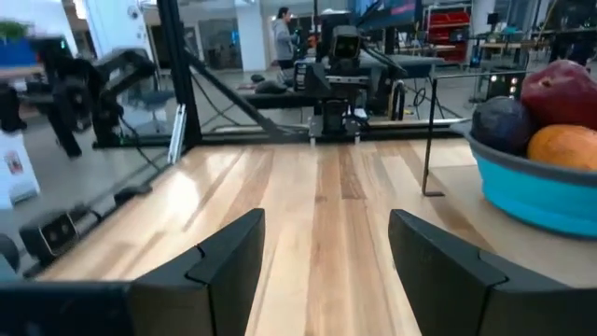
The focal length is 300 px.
How far in the gripper's pointing direction does the bowl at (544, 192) lie beyond the fingertips?
around 153 millimetres
How far left/right must the TCP travel to sit in line with the bowl?
212 millimetres to the right
